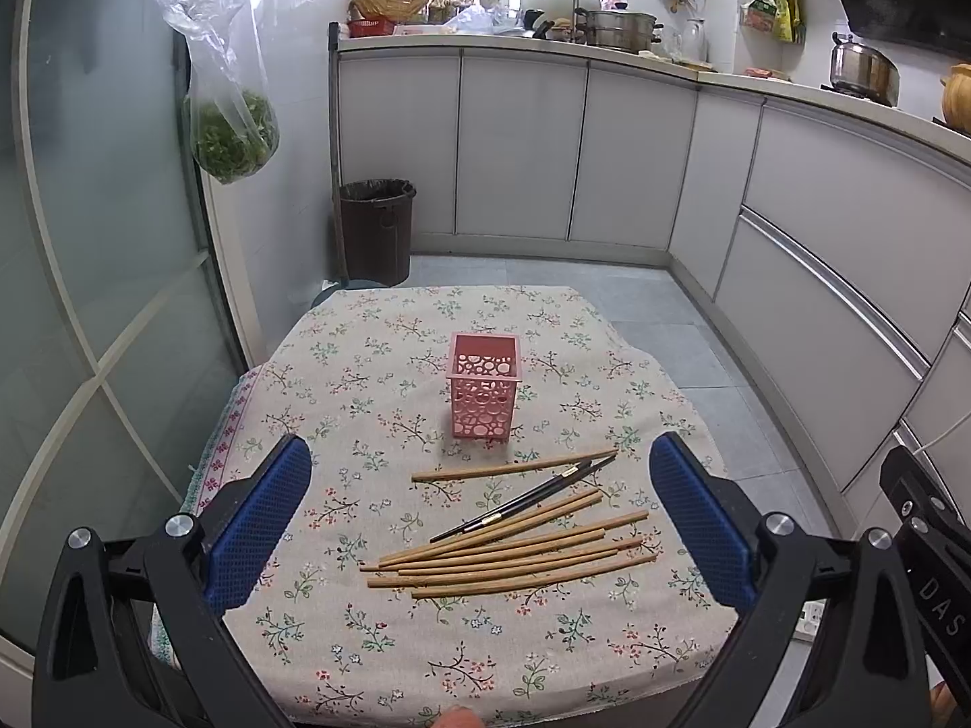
- What's the actual width across the pink basket at pixel column 488, row 403 (cm)? Just the number.
= 6.8
- Which is farther out, the pink basket at pixel column 488, row 403 or the dark bin at pixel column 375, row 208?
= dark bin
- What's the real length of the pink basket at pixel column 488, row 403, longest dimension (cm)? Just the number.
= 12.2
